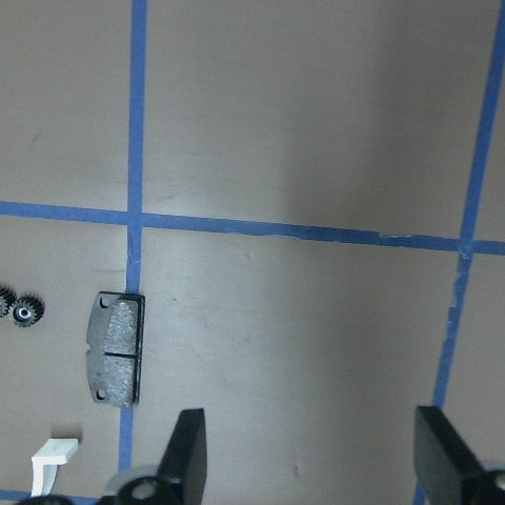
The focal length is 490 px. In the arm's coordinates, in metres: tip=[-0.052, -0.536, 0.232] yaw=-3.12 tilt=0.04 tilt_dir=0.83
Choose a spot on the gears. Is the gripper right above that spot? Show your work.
Gears: at (13, 307)
Where the gripper would land: (297, 292)
Offset right in the picture ≈ -0.208 m
Offset up in the picture ≈ -0.006 m
Picture right, in the arm's axes = (cos(yaw), sin(yaw)) = (cos(-3.12), sin(-3.12)) = (-1.000, -0.022)
Picture up, in the arm's axes = (-sin(yaw), cos(yaw)) = (0.022, -1.000)
Move = offset right × picture right + offset up × picture up = -0.208 × (-1.000, -0.022) + (-0.006) × (0.022, -1.000) = (0.208, 0.011) m
New position = tip + move = (-0.052, -0.536) + (0.208, 0.011) = (0.156, -0.525) m
Length of the move = √(0.208² + 0.011²) = 0.208 m
Lined up (within 0.02 m)? 0.208 ≥ 0.02, so no
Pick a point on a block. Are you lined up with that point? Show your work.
Block: at (117, 347)
Where the gripper would land: (297, 292)
Offset right in the picture ≈ -0.135 m
Offset up in the picture ≈ -0.038 m
Picture right, in the arm's axes = (cos(yaw), sin(yaw)) = (cos(-3.12), sin(-3.12)) = (-1.000, -0.022)
Picture up, in the arm's axes = (-sin(yaw), cos(yaw)) = (0.022, -1.000)
Move = offset right × picture right + offset up × picture up = -0.135 × (-1.000, -0.022) + (-0.038) × (0.022, -1.000) = (0.134, 0.041) m
New position = tip + move = (-0.052, -0.536) + (0.134, 0.041) = (0.082, -0.495) m
Length of the move = √(0.134² + 0.041²) = 0.140 m
Lined up (within 0.02 m)? 0.140 ≥ 0.02, so no
